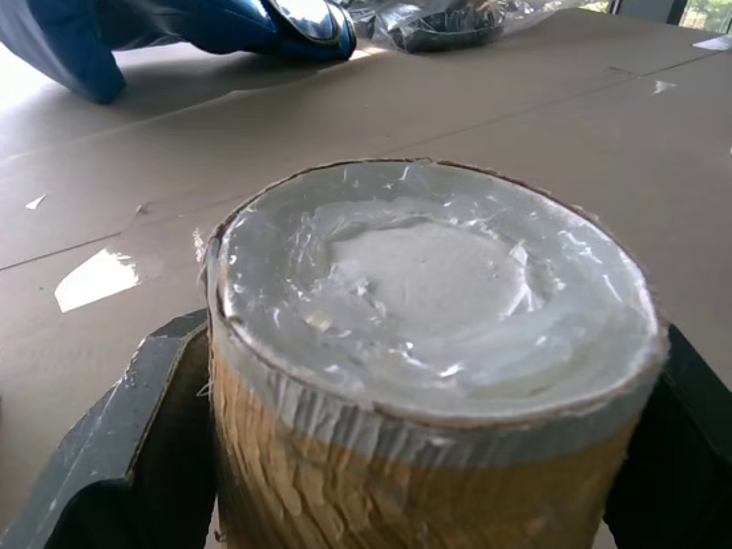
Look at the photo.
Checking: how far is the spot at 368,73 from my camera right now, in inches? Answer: 17.0 inches from the camera.
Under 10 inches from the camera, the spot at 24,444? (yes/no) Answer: Yes.
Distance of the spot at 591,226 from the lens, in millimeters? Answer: Estimated at 74 millimeters.
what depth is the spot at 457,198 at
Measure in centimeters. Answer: Roughly 8.0 centimeters from the viewpoint.
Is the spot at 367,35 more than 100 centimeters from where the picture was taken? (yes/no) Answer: No.
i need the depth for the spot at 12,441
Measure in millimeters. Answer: Close to 132 millimeters.
